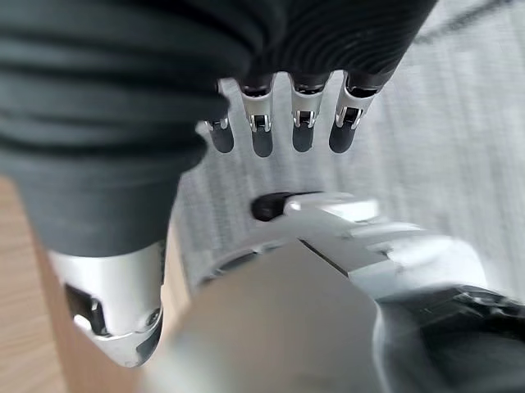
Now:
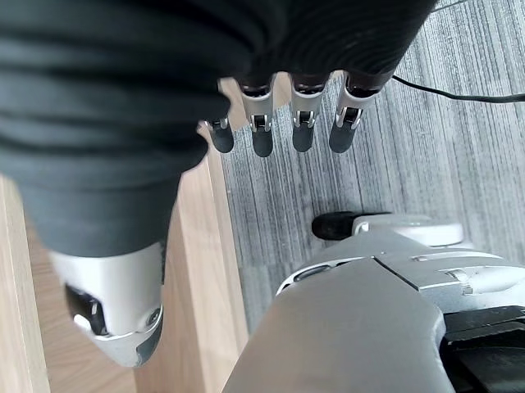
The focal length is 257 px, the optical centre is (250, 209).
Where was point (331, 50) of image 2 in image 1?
on the gripper
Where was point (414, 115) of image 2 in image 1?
hidden
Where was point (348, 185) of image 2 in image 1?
[287, 164]
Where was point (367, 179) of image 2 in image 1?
[305, 158]
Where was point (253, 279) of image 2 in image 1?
[196, 265]
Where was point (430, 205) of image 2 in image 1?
[361, 182]
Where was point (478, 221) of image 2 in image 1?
[402, 195]
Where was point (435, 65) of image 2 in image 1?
hidden
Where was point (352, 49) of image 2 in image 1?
on the gripper
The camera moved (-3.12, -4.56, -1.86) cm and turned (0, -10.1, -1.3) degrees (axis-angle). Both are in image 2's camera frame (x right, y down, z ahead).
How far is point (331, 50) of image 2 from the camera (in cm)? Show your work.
Same point in image 1: it moves with the camera, so can't triangulate
Depth by eye ≈ 6.8 cm
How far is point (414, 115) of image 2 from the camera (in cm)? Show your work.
Same point in image 1: hidden, so can't triangulate
Depth by eye ≈ 54.7 cm
